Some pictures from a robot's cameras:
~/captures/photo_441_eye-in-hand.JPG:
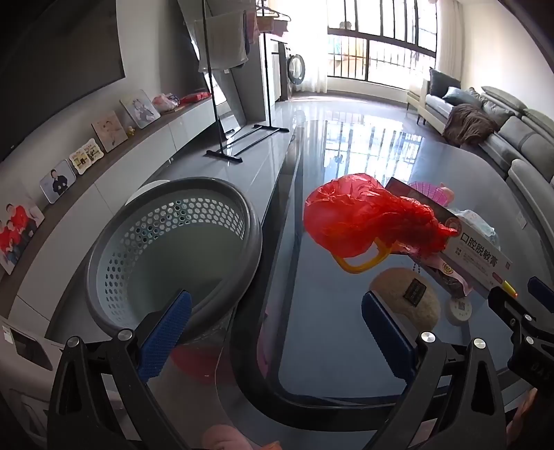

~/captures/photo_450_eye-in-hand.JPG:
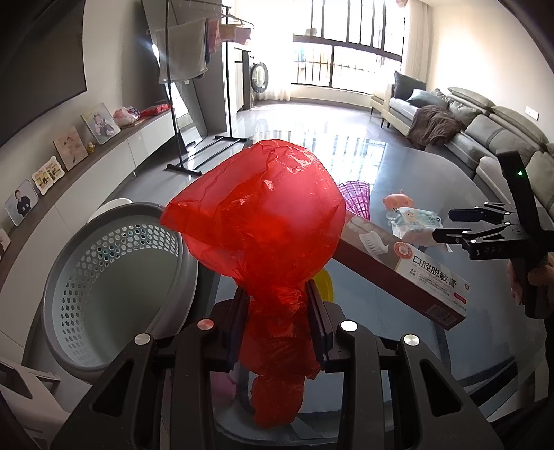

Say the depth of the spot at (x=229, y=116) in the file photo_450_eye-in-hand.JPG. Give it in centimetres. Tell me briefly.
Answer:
169.6 cm from the camera.
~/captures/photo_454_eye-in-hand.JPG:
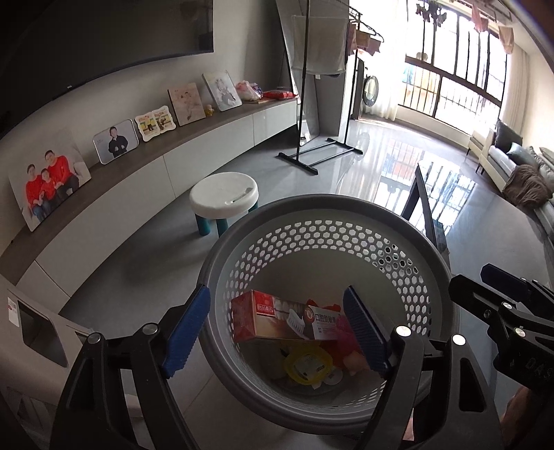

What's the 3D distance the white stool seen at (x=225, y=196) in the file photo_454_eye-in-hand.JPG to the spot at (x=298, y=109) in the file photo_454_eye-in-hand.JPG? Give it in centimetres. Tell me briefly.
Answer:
The distance is about 102.1 cm.
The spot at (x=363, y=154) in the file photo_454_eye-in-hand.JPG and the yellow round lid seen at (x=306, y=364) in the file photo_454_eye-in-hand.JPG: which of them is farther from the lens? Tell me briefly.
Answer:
The spot at (x=363, y=154) in the file photo_454_eye-in-hand.JPG is further.
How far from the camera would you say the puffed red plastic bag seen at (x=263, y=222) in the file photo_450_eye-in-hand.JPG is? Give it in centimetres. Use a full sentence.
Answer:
The puffed red plastic bag seen at (x=263, y=222) in the file photo_450_eye-in-hand.JPG sits about 8.6 cm away.
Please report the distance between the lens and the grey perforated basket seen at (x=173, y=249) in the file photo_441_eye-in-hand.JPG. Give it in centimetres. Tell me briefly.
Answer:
It's 37.8 cm away.
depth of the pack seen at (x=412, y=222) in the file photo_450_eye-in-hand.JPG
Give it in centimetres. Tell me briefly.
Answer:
24.9 cm from the camera.
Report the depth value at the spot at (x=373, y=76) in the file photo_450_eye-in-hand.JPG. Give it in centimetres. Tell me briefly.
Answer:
249.5 cm.
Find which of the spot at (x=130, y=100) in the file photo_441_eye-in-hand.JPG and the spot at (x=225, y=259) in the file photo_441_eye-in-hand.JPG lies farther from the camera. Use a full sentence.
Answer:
The spot at (x=130, y=100) in the file photo_441_eye-in-hand.JPG sits farther back.
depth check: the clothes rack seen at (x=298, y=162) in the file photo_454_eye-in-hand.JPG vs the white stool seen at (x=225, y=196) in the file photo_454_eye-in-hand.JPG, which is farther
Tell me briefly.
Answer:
the clothes rack
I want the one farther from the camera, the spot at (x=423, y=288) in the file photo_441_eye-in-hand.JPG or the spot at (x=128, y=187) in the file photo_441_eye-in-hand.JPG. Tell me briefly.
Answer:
The spot at (x=128, y=187) in the file photo_441_eye-in-hand.JPG is farther.
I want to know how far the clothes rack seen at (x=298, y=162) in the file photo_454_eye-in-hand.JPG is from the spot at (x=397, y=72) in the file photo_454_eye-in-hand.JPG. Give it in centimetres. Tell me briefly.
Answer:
The distance is about 256.2 cm.
